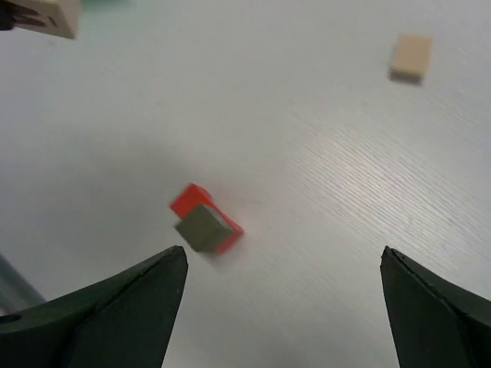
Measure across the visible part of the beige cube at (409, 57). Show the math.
Physical size ≈ 3.0 cm
Endpoints: (394, 55), (429, 60)
Size in the image = √((429 - 394)² + (60 - 55)²) = 35 px
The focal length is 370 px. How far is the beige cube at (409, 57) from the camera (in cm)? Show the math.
Distance = focal length · physical size / size in the image = 370 · 3.0 / 35 = 31.7 cm
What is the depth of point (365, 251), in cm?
32.0
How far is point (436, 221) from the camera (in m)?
0.314
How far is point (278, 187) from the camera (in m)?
0.340
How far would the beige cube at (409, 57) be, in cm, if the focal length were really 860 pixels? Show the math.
Distance = focal length · physical size / size in the image = 860 · 3.0 / 35 = 73.7 cm
